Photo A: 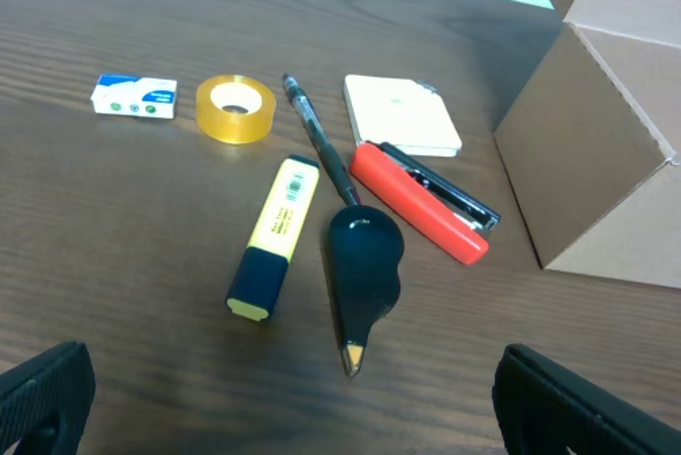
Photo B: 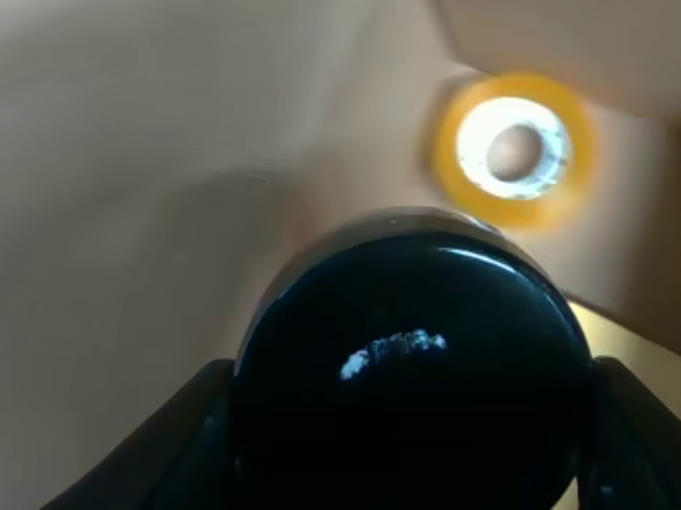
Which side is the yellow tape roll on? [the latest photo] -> right
